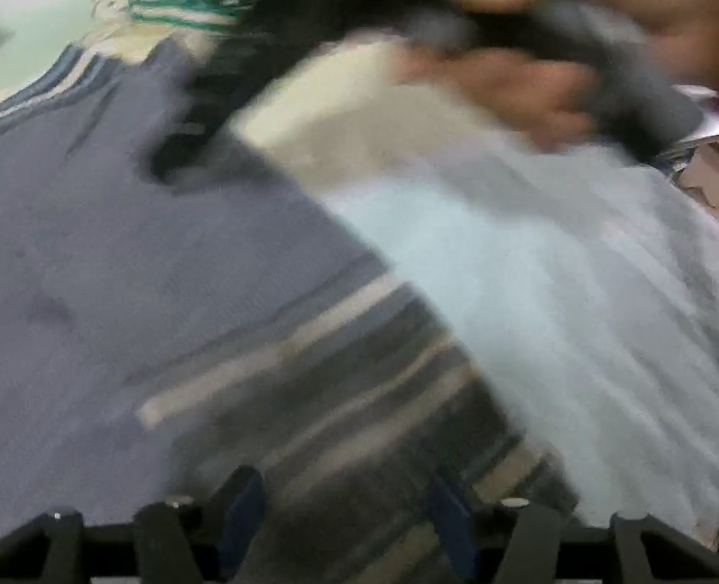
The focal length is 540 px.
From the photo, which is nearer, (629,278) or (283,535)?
(283,535)

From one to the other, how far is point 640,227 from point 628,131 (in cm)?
15.4

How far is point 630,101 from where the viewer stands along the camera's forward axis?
0.526 ft

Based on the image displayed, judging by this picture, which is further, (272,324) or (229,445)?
(272,324)

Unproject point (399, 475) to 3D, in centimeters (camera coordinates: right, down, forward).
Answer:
(1.3, 5.7, 16.2)

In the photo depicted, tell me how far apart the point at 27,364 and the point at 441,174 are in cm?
24.0

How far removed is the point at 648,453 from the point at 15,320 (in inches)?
10.82

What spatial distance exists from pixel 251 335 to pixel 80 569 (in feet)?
0.42

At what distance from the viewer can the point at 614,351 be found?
0.23 meters

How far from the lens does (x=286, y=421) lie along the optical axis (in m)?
0.17

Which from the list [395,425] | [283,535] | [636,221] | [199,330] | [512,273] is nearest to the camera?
[283,535]

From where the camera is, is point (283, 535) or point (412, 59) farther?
point (412, 59)

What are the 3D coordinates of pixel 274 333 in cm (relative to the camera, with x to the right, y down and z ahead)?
(-3.1, 1.5, 19.8)

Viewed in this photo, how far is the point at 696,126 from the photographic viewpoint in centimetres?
16.0

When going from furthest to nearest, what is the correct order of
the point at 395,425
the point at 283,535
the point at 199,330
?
the point at 199,330 → the point at 395,425 → the point at 283,535

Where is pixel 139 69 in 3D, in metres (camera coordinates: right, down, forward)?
(-0.159, -0.167, 0.352)

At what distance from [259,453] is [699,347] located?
8.72 inches

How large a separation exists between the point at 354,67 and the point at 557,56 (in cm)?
27.7

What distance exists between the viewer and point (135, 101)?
323 mm

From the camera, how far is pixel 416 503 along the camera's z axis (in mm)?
156

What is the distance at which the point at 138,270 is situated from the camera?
8.60 inches

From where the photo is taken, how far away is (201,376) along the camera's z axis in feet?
0.60

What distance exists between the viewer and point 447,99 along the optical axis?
14.98 inches
